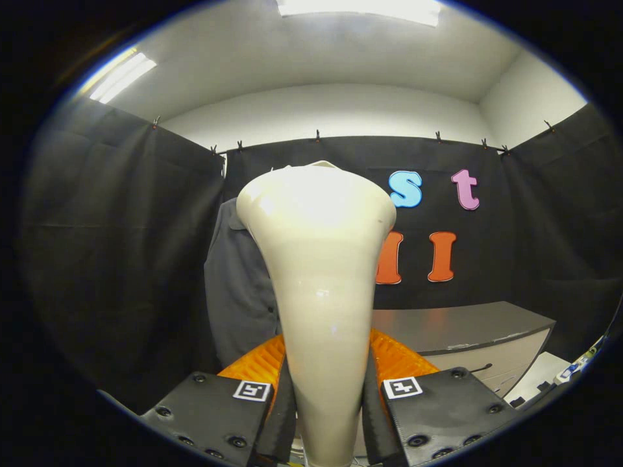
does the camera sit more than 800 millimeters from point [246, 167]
Yep.
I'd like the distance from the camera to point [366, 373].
The camera is 76 millimeters from point [366, 373].
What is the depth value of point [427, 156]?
It's roughly 1104 millimeters from the lens.
